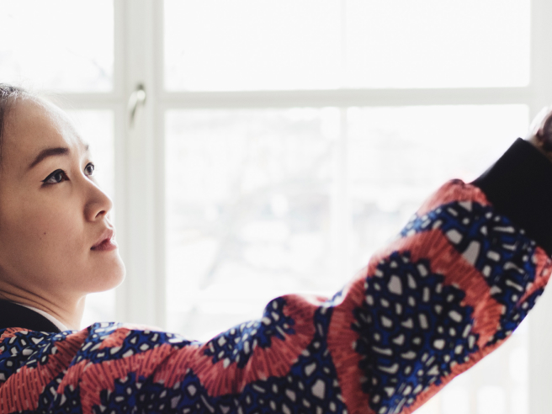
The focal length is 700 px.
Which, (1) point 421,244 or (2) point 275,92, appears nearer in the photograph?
(1) point 421,244

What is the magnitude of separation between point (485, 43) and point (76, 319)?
1068 millimetres

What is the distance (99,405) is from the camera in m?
0.61

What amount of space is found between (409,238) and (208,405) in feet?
0.70

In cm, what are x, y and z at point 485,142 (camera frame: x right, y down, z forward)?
(45, -14, 151)

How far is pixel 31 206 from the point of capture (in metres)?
0.81

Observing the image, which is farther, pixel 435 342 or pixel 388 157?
pixel 388 157

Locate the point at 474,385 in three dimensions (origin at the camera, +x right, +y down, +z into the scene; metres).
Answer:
(0.44, 0.40, 1.56)

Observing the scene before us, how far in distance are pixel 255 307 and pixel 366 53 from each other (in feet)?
2.04

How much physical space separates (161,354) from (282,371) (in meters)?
0.13

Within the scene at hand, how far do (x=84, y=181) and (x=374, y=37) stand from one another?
893 millimetres

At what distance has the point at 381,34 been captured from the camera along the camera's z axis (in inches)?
60.4

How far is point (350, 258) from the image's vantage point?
1552 mm

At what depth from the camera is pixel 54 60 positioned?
1594 mm

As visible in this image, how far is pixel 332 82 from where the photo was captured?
5.07ft

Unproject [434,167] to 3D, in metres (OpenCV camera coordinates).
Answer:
(0.35, -0.09, 1.53)

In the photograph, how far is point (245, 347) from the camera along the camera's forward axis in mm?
559

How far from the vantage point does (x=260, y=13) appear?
1.56 metres

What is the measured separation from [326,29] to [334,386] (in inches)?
45.9

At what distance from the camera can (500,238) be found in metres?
0.49
